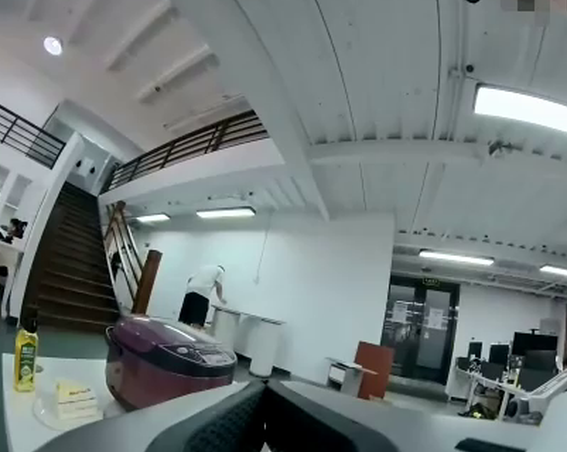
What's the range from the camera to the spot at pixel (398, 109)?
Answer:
~5.5 feet.
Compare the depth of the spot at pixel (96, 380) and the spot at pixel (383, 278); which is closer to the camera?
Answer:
The spot at pixel (96, 380).
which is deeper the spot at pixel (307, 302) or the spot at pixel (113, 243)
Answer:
The spot at pixel (113, 243).
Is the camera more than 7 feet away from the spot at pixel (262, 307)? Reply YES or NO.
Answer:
YES.
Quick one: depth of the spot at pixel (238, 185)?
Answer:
~10.8 feet.
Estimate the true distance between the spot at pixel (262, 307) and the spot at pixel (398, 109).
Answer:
~9.6 feet.
